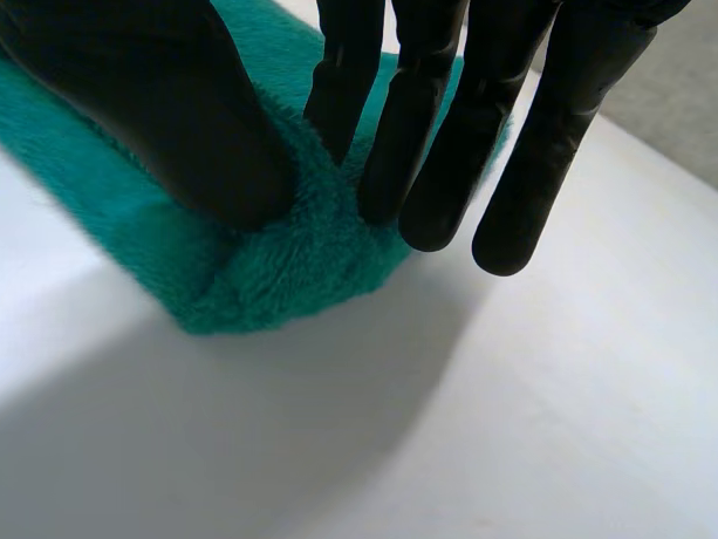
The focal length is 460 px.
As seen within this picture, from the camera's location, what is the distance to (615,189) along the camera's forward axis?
46.7 cm

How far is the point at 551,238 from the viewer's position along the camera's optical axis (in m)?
0.381

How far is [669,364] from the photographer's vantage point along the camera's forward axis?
0.335 m

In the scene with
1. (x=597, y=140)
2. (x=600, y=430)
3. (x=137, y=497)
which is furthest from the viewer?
(x=597, y=140)

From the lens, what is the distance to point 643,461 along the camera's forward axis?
0.915ft

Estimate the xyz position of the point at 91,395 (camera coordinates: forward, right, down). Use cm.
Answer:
(20.5, -11.9, 5.6)

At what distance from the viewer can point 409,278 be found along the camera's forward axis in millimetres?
302

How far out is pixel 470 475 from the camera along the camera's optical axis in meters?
0.240

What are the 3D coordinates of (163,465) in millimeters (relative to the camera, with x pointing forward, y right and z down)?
(199, -84, 84)

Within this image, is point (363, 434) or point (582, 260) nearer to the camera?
point (363, 434)

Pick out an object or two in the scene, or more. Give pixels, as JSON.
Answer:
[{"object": "towel", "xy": [284, 266]}]

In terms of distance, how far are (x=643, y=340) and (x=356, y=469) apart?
248 mm

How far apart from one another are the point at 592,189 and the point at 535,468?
11.94 inches

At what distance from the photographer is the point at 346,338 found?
261 mm

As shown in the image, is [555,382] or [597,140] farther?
[597,140]

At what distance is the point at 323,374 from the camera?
24.5 centimetres

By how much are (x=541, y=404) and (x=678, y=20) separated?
1.622 ft

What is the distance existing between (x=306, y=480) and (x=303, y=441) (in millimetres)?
18
